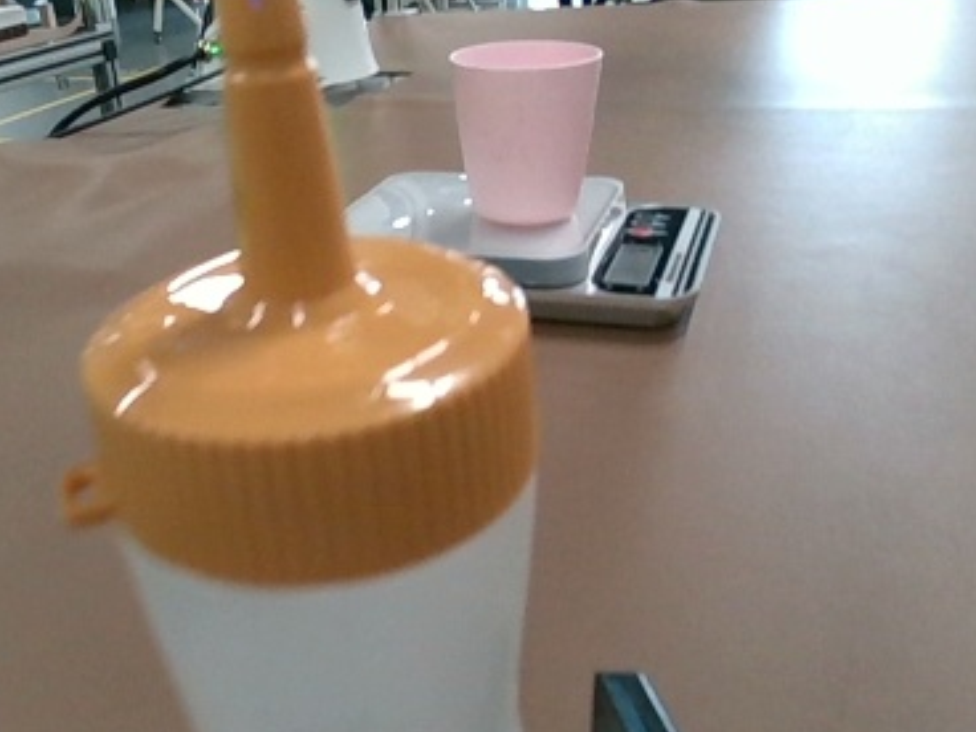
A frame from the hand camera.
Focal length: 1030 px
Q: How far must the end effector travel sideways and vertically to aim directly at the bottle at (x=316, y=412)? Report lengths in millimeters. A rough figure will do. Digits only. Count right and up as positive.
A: 5, 57
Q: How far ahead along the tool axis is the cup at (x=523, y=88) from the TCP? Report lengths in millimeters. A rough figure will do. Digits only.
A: 338
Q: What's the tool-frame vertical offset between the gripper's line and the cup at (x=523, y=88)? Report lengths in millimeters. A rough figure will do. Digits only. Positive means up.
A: 129
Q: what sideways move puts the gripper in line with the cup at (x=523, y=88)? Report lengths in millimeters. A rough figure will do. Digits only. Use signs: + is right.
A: 88
